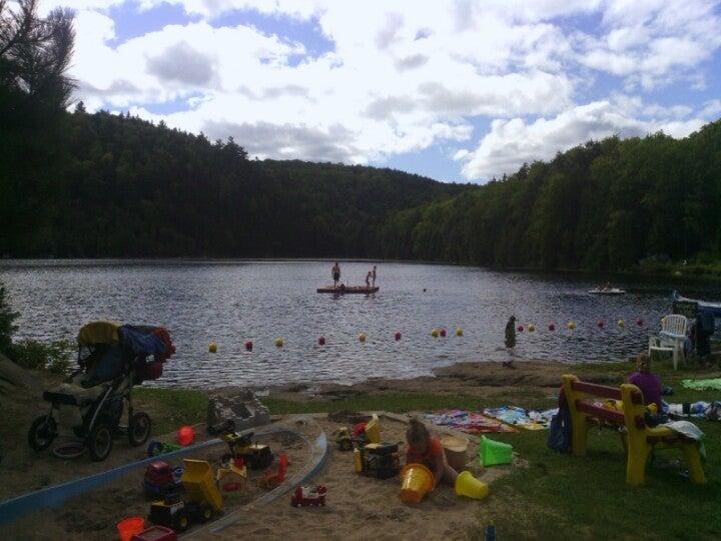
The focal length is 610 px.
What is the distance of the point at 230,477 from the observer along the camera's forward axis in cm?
856

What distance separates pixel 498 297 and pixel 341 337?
25.5 meters

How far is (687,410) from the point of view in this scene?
1136cm

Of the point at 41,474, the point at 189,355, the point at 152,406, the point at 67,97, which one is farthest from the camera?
the point at 189,355

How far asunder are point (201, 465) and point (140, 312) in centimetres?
3298

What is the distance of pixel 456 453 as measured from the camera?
336 inches

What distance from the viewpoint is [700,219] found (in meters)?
74.4

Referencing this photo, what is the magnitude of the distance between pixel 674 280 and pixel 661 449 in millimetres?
67298

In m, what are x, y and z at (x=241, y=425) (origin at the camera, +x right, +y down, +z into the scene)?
(-2.13, 2.77, 10.85)

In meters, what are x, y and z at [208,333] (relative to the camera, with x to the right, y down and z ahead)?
(-7.73, 3.19, 30.88)

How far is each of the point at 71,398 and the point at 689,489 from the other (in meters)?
8.53

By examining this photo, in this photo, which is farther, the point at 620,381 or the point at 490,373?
the point at 490,373

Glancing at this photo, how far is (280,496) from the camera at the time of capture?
775 centimetres

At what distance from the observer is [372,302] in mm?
48250

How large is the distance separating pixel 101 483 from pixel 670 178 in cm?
8316

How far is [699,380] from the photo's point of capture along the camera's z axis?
16734 millimetres

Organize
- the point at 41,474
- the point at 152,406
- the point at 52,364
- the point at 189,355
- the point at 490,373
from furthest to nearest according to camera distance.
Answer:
the point at 189,355 > the point at 490,373 > the point at 52,364 > the point at 152,406 > the point at 41,474

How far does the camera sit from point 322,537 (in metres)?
6.64

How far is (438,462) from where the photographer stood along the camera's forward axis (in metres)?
8.16

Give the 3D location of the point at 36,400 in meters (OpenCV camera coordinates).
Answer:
(-6.02, 2.41, 11.27)

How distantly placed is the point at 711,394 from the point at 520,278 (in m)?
65.6

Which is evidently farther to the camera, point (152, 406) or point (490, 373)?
point (490, 373)

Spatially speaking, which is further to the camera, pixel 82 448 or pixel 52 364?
pixel 52 364
